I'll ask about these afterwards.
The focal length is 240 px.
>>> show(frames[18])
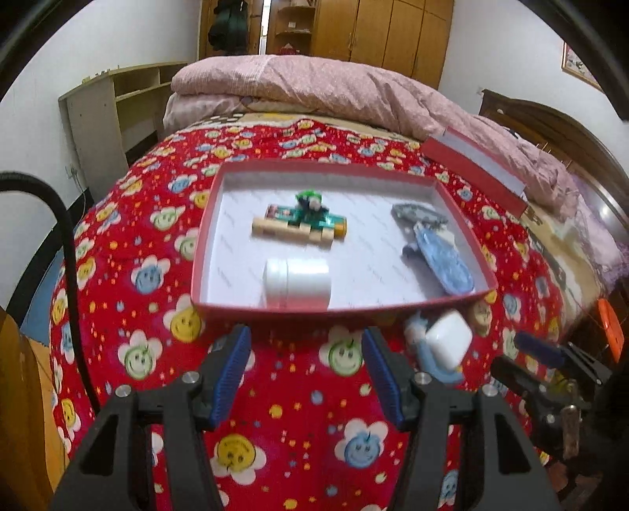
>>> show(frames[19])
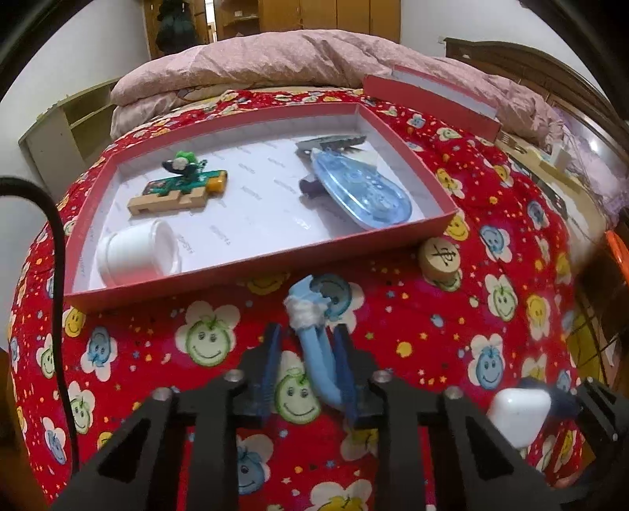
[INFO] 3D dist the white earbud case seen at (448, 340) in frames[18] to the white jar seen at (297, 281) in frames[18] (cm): 12.6
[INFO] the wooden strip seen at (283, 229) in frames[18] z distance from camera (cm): 21.5
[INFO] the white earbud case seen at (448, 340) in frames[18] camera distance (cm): 15.7
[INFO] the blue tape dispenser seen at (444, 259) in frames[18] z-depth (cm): 19.9
